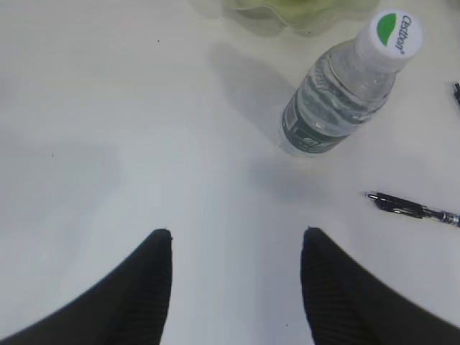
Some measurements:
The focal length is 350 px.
Question: Q: Based on the wrist camera image, which vertical direction must the end effector shift to point directly at the bottle at x=347, y=85?
Answer: up

Question: So how far away from us is the black pen at x=387, y=203 in this picture?
Answer: 0.347 metres

Question: depth from camera for the bottle at x=347, y=85
Answer: 0.229 metres

Question: I need to line up with the black pen at x=387, y=203. How far sideways?
Answer: right by 0.149 metres

